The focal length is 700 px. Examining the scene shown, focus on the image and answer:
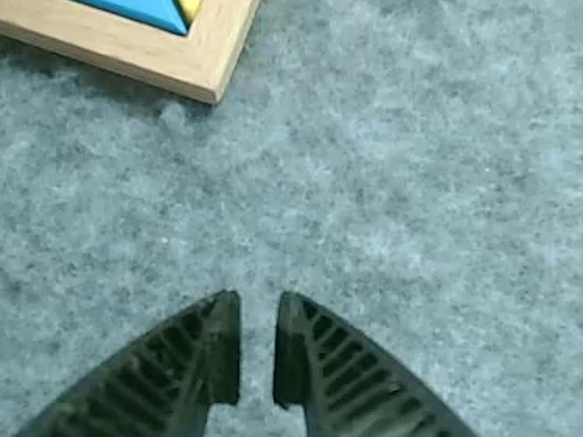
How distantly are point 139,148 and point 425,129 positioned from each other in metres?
0.062

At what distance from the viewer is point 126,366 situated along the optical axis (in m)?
0.104

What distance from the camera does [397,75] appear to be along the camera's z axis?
0.509 ft

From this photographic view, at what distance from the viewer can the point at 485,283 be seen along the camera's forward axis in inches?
5.81

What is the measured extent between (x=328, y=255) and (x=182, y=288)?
0.101 feet

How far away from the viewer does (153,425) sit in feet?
0.307

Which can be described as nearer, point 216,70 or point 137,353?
point 137,353

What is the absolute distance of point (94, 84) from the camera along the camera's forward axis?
152 millimetres

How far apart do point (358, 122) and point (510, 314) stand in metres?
0.051

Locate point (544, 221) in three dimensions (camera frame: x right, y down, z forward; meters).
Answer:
(0.054, 0.001, 0.150)

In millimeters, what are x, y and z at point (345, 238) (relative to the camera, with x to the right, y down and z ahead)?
(11, 4, 148)

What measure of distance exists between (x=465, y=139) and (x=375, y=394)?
73 millimetres

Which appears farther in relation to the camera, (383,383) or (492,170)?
(492,170)

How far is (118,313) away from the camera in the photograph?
0.143 m

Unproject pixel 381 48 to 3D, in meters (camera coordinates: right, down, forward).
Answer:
(0.020, -0.038, 0.156)

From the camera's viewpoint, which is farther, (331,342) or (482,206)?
(482,206)

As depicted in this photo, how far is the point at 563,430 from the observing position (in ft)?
0.470

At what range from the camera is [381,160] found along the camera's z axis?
15.1 centimetres

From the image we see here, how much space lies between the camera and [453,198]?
5.93 inches

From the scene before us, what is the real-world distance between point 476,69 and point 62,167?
9.3cm

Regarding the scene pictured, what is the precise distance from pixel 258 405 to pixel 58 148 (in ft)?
0.223
